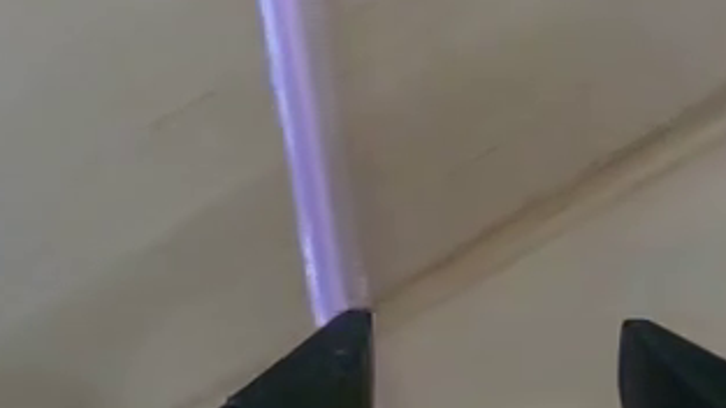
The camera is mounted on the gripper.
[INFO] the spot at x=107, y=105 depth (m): 0.140
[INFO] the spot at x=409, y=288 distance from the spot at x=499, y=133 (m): 0.034
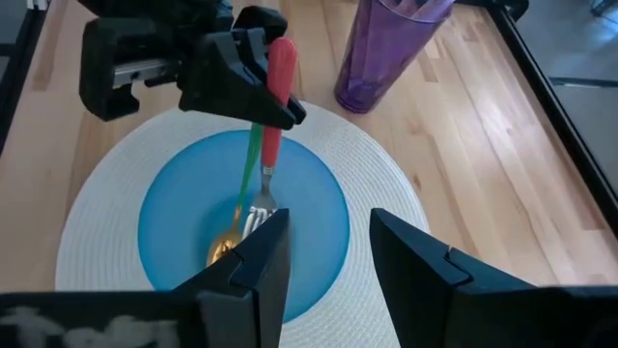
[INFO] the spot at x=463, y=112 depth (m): 0.469
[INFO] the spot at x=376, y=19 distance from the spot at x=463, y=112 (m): 0.243
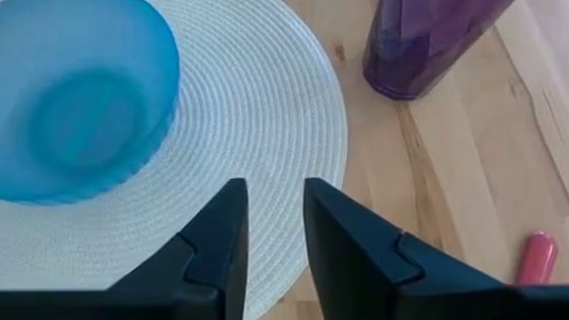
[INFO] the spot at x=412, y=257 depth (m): 0.072
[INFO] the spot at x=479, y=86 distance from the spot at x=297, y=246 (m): 0.205
